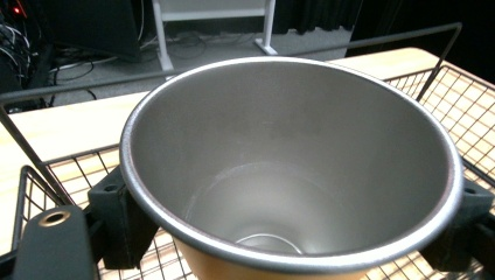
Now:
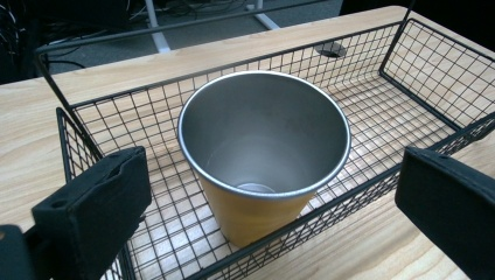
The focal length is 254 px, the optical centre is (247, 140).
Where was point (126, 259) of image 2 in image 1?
out of view
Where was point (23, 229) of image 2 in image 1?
out of view
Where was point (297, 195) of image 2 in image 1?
moved
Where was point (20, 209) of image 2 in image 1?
out of view
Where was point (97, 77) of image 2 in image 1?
[93, 114]
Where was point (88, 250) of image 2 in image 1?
on the gripper
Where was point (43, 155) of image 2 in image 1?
[12, 210]
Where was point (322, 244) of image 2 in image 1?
out of view
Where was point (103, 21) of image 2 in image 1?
[114, 49]
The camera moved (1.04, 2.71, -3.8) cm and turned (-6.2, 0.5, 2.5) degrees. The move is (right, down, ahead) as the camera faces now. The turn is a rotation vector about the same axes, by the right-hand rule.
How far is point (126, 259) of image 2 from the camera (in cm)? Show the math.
Match in image 1: out of view, so can't triangulate
Depth ≈ 18.4 cm
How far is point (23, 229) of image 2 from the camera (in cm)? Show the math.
Match in image 1: out of view, so can't triangulate
Depth ≈ 19.7 cm
